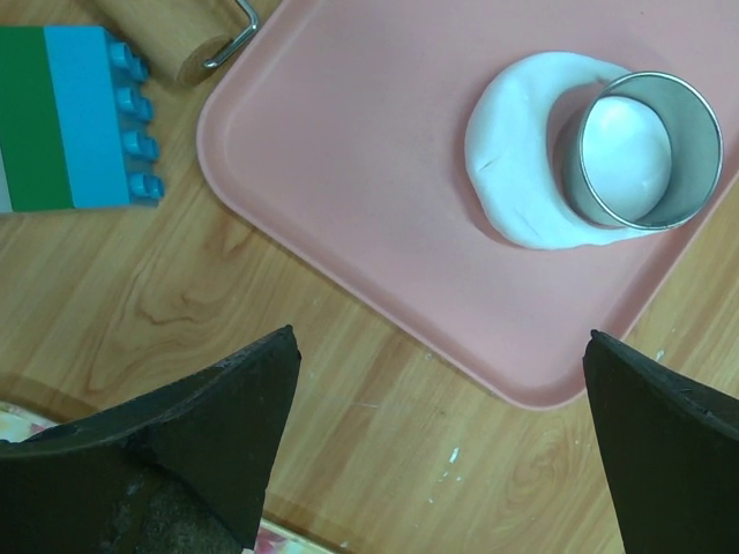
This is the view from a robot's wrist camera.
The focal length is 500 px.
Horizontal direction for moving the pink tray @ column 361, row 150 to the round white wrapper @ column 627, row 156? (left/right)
right
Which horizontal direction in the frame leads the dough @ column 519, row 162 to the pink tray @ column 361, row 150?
left
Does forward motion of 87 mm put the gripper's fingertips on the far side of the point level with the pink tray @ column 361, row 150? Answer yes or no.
no
